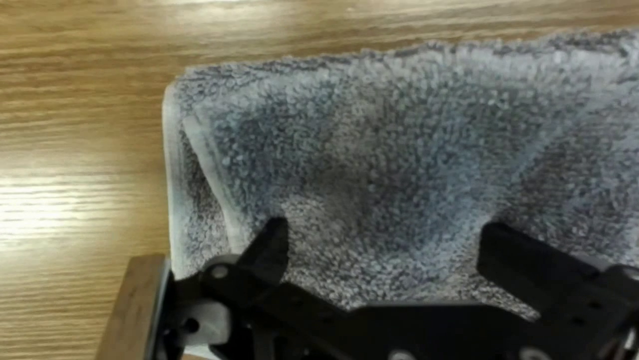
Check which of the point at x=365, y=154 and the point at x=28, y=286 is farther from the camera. point at x=28, y=286
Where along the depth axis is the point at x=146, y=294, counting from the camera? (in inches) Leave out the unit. 3.8
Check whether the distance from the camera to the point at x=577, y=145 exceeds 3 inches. yes
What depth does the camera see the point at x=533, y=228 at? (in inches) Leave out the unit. 6.0
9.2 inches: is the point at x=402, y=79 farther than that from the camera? no
